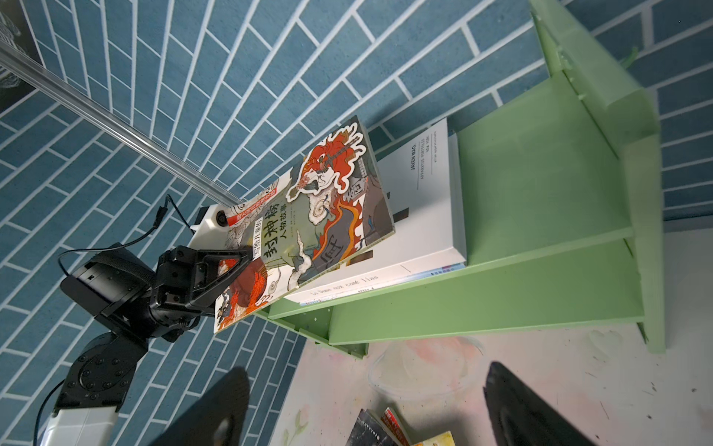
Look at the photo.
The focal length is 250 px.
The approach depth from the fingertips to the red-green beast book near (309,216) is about 17 centimetres.
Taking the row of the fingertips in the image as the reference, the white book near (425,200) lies above it.
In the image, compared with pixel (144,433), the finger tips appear higher.
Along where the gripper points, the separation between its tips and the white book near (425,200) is 19 centimetres.
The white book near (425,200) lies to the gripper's right.
